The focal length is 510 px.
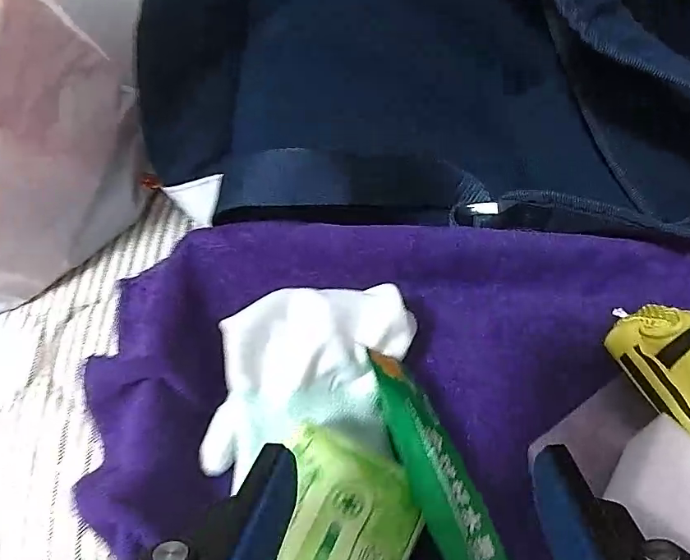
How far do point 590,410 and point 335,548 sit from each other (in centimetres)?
13.7

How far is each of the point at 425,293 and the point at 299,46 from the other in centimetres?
15.5

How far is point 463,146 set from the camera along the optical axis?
267 mm

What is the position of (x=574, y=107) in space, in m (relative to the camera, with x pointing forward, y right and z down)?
(0.271, 0.135, -0.108)

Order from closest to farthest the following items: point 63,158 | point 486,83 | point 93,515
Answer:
point 93,515 < point 63,158 < point 486,83

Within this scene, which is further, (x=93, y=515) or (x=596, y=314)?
(x=596, y=314)

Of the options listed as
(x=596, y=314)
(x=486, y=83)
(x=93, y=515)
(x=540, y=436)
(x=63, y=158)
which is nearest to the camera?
(x=93, y=515)

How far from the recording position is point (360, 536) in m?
0.15

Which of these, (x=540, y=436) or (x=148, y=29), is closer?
(x=540, y=436)

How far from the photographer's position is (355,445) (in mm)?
165

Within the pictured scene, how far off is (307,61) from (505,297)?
0.556 feet

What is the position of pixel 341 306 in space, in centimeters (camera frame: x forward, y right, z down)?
(20.3, -0.2, 1.1)

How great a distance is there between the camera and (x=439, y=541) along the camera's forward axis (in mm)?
146

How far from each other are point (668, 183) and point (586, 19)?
119 mm

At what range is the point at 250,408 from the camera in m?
0.17

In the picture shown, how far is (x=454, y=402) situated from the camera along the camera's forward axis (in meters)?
0.22

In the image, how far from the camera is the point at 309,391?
0.18 m

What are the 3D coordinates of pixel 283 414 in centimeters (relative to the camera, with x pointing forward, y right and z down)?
(17.6, -2.3, 4.8)

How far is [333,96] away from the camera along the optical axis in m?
0.26

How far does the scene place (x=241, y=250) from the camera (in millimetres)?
240

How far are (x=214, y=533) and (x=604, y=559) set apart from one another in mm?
68

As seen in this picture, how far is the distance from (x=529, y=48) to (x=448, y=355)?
18.6 centimetres

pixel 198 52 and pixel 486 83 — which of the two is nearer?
pixel 198 52
